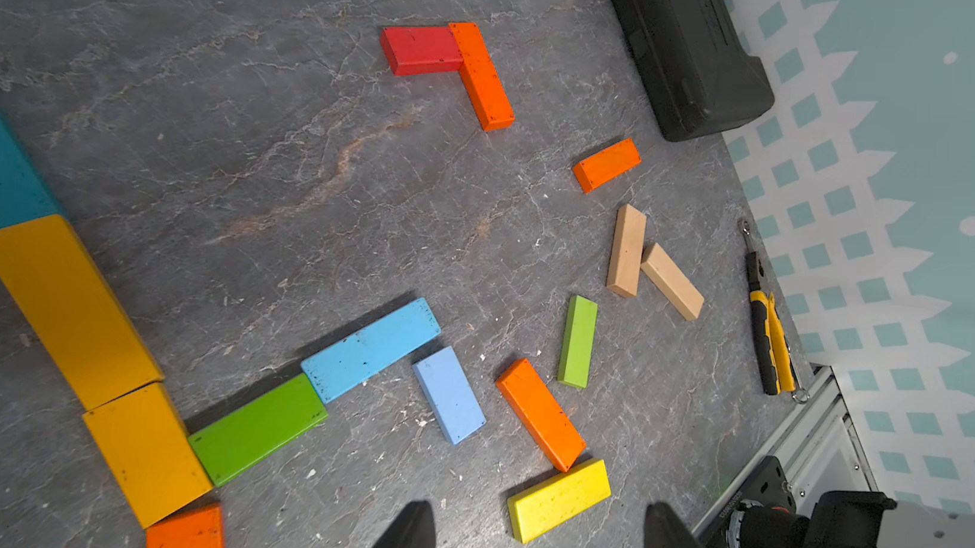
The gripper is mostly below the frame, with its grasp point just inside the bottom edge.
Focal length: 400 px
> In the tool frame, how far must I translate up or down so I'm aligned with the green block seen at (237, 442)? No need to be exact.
8cm down
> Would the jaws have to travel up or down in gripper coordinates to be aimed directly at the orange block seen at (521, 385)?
down
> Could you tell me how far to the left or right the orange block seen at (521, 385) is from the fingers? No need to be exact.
1cm left
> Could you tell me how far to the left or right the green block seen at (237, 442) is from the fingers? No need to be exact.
16cm left
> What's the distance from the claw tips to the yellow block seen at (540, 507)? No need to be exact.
about 23cm
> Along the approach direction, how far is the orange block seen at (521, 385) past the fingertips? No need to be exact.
about 19cm
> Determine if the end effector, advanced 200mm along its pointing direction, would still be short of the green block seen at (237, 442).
nope
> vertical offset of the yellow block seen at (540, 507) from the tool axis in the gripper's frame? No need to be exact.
18cm down
